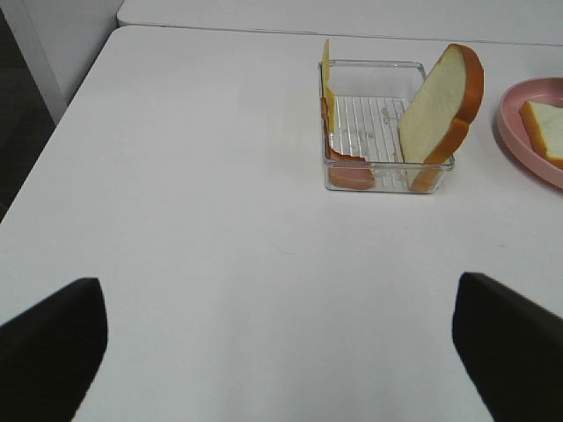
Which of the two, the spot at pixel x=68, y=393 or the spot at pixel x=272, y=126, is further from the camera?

the spot at pixel x=272, y=126

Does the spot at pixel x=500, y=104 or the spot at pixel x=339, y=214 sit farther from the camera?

The spot at pixel x=500, y=104, I'd say.

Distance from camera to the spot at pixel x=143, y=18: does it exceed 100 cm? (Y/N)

N

